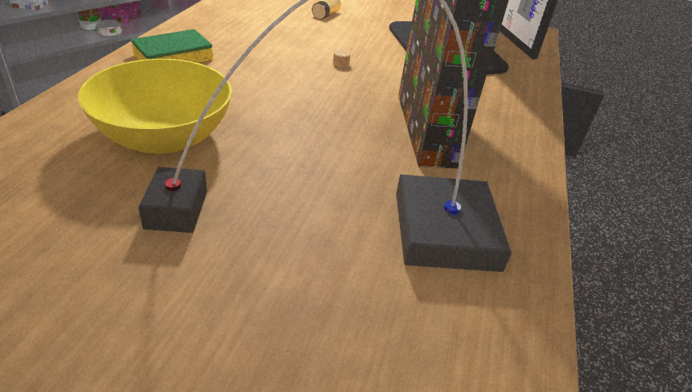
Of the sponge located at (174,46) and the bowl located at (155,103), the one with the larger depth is the sponge.
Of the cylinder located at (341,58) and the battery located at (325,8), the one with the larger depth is the battery.
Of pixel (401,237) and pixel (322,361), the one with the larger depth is pixel (401,237).
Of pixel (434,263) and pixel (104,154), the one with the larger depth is pixel (104,154).
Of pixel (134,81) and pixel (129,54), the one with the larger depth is pixel (129,54).
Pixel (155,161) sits 24.3in from the camera.
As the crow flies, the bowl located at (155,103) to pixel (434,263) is 16.9in.
